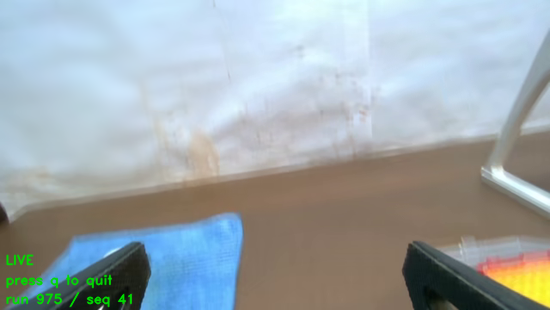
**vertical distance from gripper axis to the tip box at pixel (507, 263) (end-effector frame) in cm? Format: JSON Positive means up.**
{"up_cm": -12.6}

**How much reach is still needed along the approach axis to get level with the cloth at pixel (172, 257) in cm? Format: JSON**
{"result_cm": 21.5}

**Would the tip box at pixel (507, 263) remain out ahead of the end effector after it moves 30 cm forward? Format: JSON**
{"result": false}

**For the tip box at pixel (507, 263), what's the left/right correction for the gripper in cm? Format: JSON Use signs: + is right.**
{"right_cm": 20.9}

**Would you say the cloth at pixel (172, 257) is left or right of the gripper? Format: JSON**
{"result": "left"}

